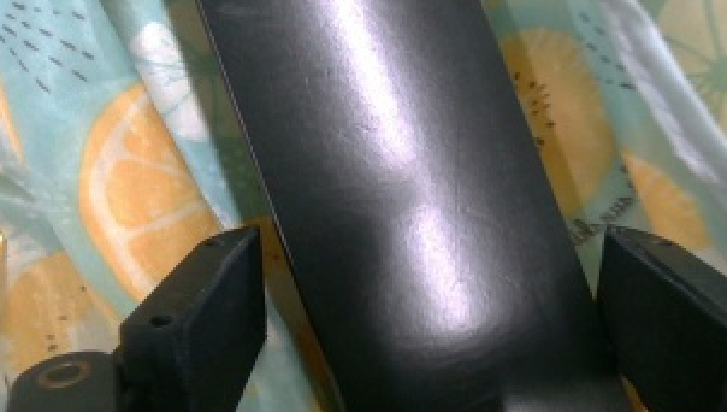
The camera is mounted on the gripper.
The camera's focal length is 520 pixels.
Measured from the camera, point 371,95 is 8.6 cm away.
Along the camera's viewing axis, point 290,302 is 9.8 cm out.
Measured in 3D, the distance from the box at 408,179 to point 1,210 is 10.5 cm.
Weighing point 1,210 against point 227,365 for camera distance, the nearer is point 227,365.
When point 371,261 and point 511,59 are compared by camera distance, the farther is point 511,59.
Straight-line distance, point 290,302 to point 172,326: 3.5 cm.
As for the box at 408,179 and point 172,326, the farther away is the box at 408,179.
